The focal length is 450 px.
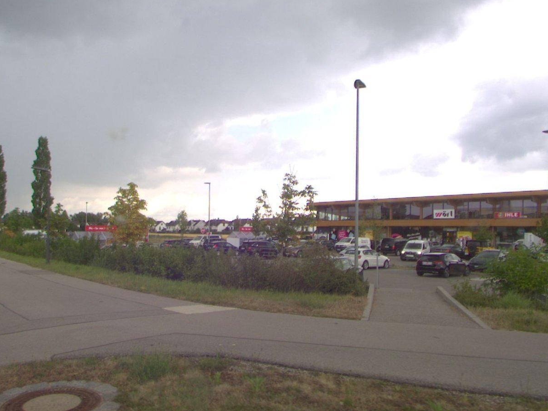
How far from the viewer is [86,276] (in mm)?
13477

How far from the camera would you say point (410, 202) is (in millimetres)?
81041

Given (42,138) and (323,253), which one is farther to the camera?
(42,138)

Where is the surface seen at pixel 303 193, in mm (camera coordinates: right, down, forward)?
(1035, -385, 16364)

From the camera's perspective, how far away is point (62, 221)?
1412 inches

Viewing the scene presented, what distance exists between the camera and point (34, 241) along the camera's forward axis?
111ft

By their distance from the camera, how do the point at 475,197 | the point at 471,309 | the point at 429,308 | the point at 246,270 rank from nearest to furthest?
1. the point at 471,309
2. the point at 429,308
3. the point at 246,270
4. the point at 475,197

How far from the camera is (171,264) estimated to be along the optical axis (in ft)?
53.8

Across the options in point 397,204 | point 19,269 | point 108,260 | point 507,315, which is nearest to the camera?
point 507,315

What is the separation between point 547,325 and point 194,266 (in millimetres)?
13179

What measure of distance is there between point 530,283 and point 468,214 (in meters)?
64.8

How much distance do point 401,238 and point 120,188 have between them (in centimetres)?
5634

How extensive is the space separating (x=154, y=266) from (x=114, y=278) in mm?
3488

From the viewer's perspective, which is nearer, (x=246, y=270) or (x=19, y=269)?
(x=246, y=270)

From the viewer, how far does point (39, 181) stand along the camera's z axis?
75051 millimetres

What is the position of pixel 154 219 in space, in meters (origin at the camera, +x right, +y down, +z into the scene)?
(-6.94, 0.81, 25.46)

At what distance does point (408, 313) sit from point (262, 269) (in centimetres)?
556

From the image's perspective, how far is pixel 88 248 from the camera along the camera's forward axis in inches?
1006

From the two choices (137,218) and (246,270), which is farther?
(137,218)

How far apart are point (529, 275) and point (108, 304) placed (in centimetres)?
1034

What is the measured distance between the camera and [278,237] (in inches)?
629

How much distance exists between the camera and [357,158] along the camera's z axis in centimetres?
1821

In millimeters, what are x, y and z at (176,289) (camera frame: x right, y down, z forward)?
(-2307, 1913, 10386)
